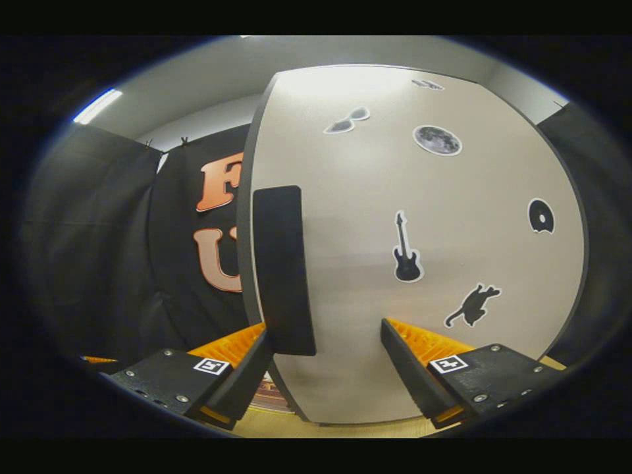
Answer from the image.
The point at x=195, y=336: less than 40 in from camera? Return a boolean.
true
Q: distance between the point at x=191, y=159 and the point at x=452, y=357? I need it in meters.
1.021 m
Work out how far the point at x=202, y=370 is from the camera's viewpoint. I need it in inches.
2.2 in
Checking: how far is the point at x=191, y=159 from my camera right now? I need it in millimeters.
693 mm
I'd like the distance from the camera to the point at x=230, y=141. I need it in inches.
29.2 in
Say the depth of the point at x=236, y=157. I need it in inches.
30.0 in
